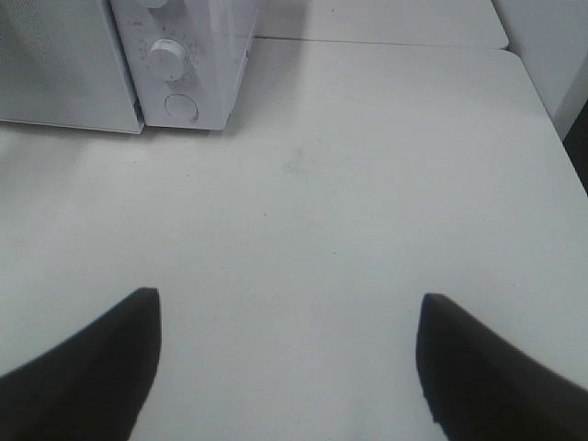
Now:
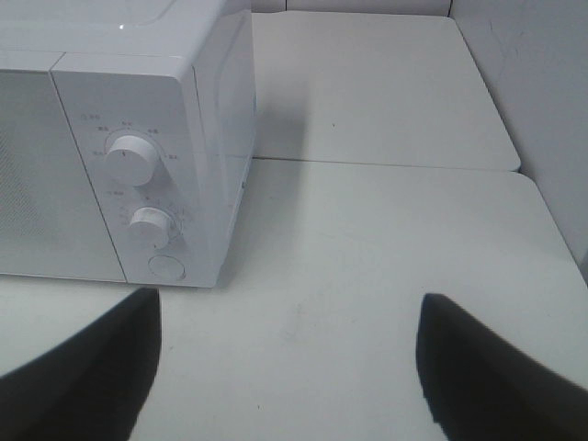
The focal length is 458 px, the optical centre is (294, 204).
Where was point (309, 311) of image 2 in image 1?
[308, 152]
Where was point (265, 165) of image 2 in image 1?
[268, 43]
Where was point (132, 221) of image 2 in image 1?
[151, 50]
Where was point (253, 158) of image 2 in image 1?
[255, 36]
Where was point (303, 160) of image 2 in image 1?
[303, 39]
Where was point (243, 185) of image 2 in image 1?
[248, 55]
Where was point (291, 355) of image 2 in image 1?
[292, 181]
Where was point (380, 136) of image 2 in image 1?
[377, 20]
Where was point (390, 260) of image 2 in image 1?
[382, 116]
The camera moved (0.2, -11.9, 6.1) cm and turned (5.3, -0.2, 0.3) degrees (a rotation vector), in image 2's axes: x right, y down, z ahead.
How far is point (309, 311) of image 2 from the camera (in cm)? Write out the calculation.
Same point in image 1: (308, 152)
Lens distortion: small
Corrected for the turn = (308, 152) rotated by (-5.3, 0.2, -0.3) degrees = (309, 195)
Disparity in y = 195 − 311 = -116 px
Pixels from centre = 195 − 204 = -9 px
Depth = (focal length × move down − pixels from centre × move ahead) ÷ disparity = (458 × (-11.9) − (-9) × 6.1) ÷ (-116) = (-5450.2 − (-54.9)) ÷ (-116) = -5395.3 ÷ (-116) = 46.5 cm
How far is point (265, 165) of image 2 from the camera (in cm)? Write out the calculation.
Same point in image 1: (268, 43)
Lens distortion: small
Corrected for the turn = (268, 43) rotated by (-5.3, 0.2, -0.3) degrees = (270, 89)
Disparity in y = 89 − 165 = -76 px
Pixels from centre = 89 − 204 = -115 px
Depth = (focal length × move down − pixels from centre × move ahead) ÷ disparity = (458 × (-11.9) − (-115) × 6.1) ÷ (-76) = (-5450.2 − (-701.5)) ÷ (-76) = -4748.7 ÷ (-76) = 62.5 cm
